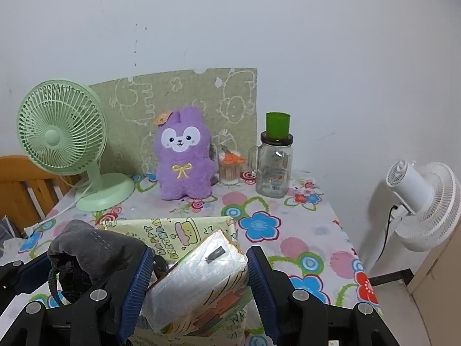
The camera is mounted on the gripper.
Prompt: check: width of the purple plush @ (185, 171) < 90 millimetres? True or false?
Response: False

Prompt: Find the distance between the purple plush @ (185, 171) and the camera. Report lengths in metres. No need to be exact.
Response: 0.50 metres

